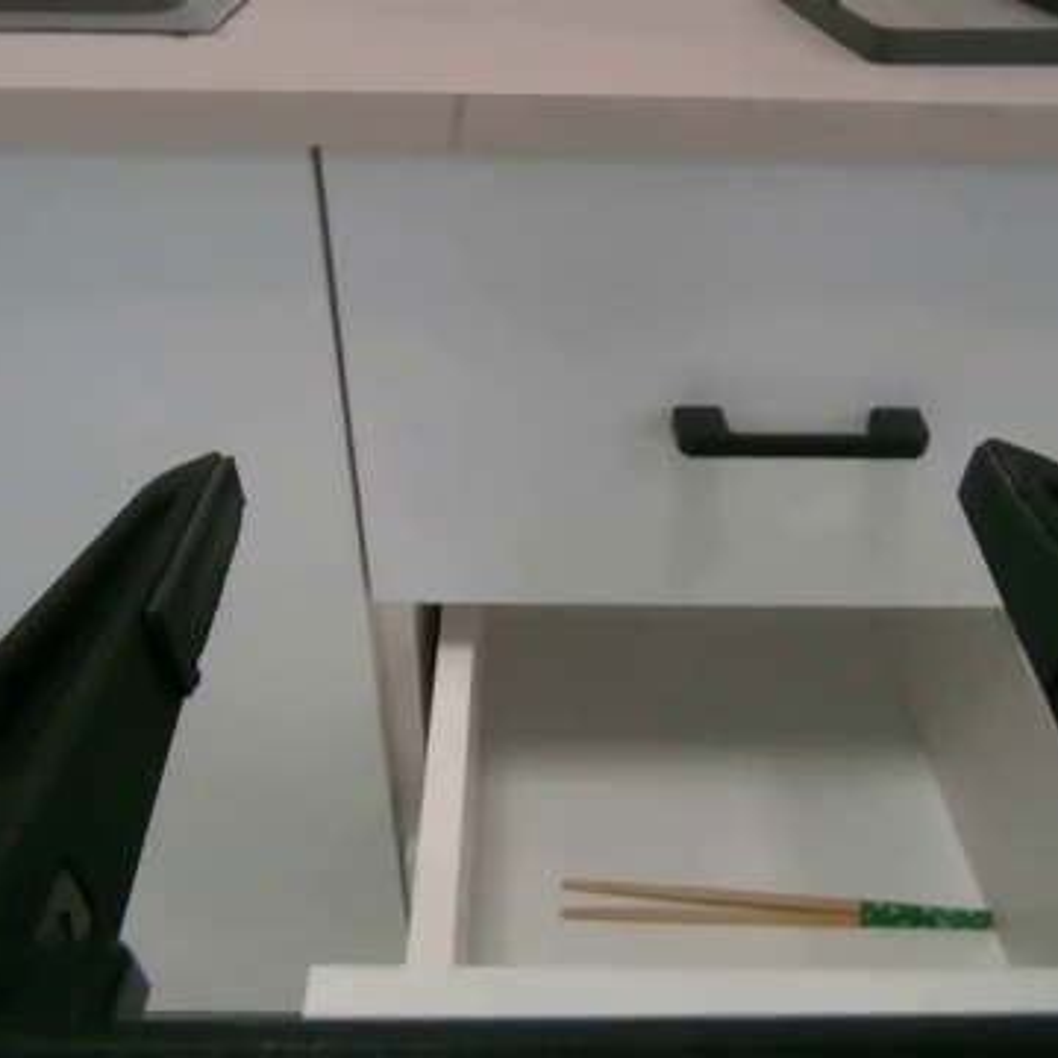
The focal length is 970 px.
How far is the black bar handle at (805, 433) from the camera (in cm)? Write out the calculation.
Real span ~ 10.3 cm
Edges: (674, 433), (930, 433)
Span in pixels = 930 - 674 = 256 px
Depth = focal length * real span / span in pixels = 970 * 10.3 / 256 = 39.0 cm
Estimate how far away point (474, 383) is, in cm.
38.0
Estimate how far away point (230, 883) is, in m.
0.580
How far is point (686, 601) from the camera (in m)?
0.453
